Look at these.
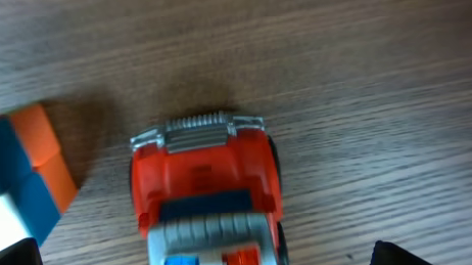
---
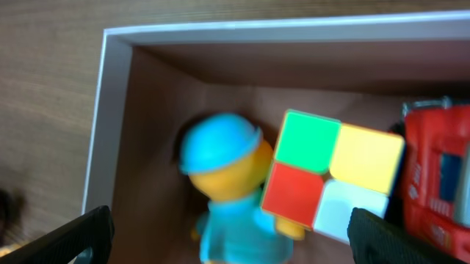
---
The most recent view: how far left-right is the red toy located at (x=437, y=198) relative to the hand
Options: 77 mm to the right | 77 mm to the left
77 mm to the right
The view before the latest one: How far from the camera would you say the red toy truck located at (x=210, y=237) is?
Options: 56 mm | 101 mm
101 mm
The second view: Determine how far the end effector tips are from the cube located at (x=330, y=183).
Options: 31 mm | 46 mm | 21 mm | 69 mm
46 mm
